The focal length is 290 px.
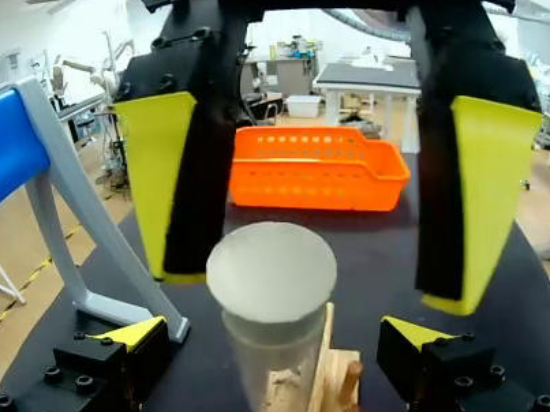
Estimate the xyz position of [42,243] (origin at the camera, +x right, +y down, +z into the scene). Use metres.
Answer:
(-1.788, 0.273, 1.694)

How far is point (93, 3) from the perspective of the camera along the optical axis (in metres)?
3.57

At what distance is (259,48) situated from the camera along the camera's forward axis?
4.56 meters

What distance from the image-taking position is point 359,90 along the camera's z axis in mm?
1522

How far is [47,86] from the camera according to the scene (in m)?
3.24

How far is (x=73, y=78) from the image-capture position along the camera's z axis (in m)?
3.77

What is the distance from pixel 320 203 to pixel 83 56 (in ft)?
18.96

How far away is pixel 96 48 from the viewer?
4211mm

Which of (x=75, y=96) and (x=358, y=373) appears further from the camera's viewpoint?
(x=75, y=96)

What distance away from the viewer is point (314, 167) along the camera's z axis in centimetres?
39.5

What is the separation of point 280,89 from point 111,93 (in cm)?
219.7

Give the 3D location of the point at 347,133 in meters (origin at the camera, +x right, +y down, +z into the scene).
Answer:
(0.129, -0.131, 0.497)

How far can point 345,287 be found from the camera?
12.39 inches

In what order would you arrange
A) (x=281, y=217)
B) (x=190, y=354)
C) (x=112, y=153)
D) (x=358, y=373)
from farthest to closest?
(x=112, y=153) > (x=281, y=217) > (x=190, y=354) > (x=358, y=373)

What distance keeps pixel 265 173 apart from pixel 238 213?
80mm

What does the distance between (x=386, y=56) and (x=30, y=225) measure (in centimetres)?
522.0

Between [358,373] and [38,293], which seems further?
[38,293]

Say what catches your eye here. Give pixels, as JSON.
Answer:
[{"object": "test tube", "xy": [270, 340]}]
